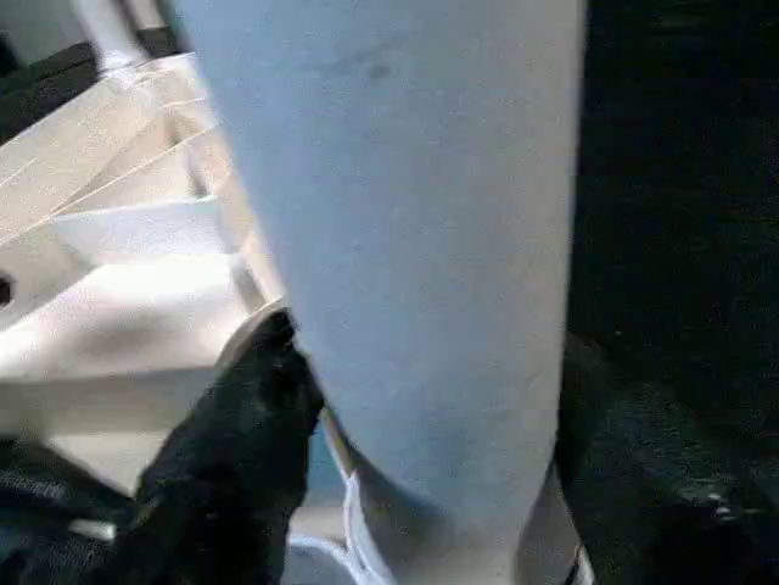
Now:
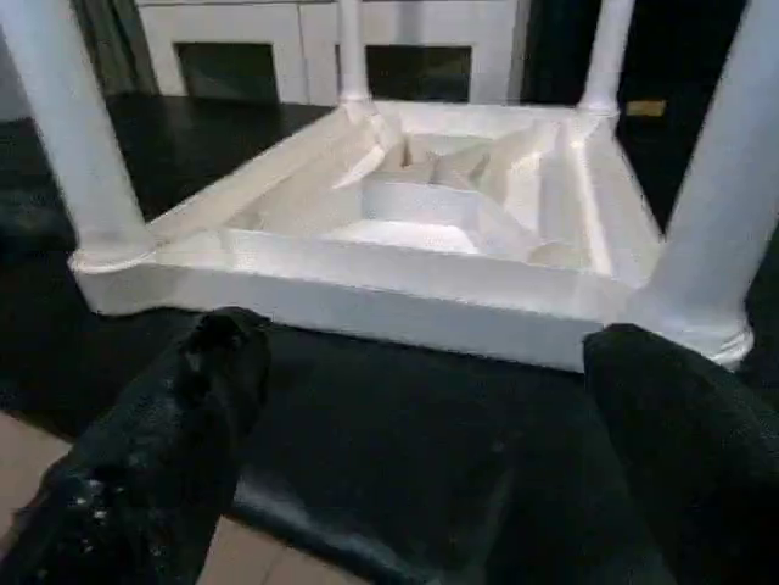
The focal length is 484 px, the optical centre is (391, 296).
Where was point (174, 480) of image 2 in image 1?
on the gripper
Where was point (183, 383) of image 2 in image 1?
on the gripper
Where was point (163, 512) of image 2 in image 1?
on the gripper
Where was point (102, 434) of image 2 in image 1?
on the gripper
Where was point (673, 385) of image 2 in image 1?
on the gripper
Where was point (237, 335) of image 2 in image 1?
on the gripper
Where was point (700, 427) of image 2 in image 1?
on the gripper
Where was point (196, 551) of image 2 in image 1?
on the gripper
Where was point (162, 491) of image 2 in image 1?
on the gripper
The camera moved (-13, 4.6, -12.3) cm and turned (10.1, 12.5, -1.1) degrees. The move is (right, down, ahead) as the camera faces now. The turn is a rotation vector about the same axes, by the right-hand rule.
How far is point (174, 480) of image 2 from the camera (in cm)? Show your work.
Same point in image 1: it moves with the camera, so can't triangulate
Depth by eye: about 6.4 cm
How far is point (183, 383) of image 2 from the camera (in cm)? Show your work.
Same point in image 1: it moves with the camera, so can't triangulate
Depth by eye: about 7.0 cm
